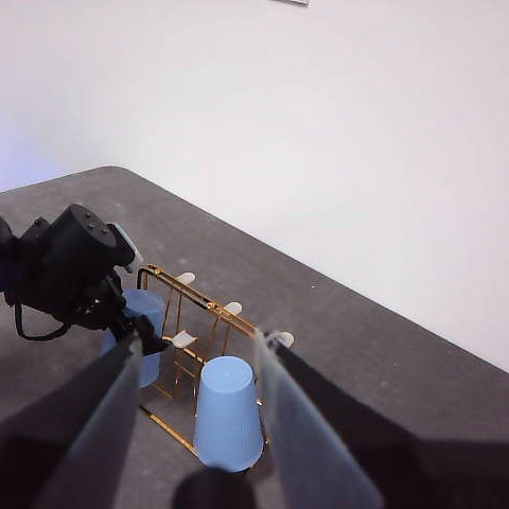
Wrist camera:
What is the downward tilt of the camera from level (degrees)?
33
